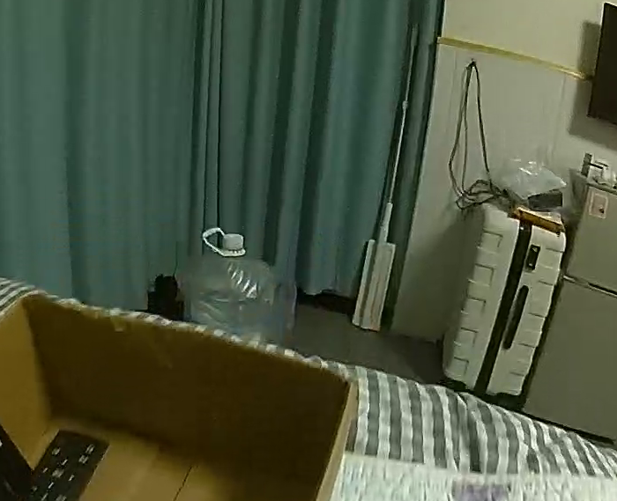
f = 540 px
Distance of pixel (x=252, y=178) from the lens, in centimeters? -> Around 225.3 cm.
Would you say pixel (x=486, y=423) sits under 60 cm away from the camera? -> yep
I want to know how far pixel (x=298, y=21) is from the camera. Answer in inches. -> Approximately 79.1 in.
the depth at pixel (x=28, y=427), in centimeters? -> It's roughly 32.9 cm from the lens.
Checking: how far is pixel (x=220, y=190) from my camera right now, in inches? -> Roughly 90.3 in from the viewpoint.
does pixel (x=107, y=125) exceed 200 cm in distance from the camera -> nope
